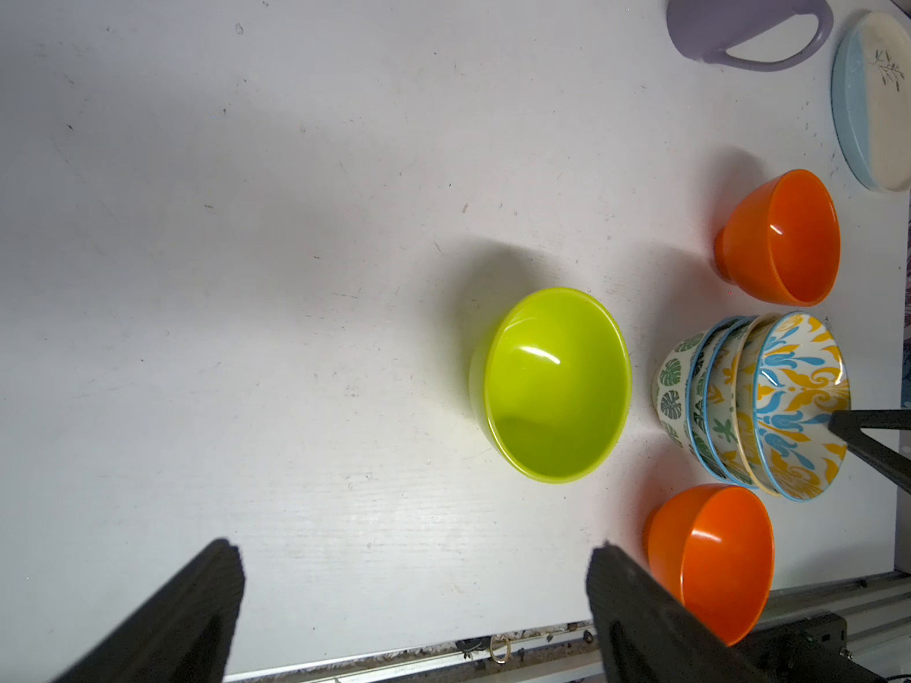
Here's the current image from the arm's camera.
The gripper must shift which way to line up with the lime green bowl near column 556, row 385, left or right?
right
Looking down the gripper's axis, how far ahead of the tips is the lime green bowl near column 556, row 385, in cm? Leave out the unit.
17.4
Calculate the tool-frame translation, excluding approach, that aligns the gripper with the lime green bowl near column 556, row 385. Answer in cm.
right by 9.9, down by 6.6
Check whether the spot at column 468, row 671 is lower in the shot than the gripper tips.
yes
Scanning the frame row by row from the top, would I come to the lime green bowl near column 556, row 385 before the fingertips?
yes
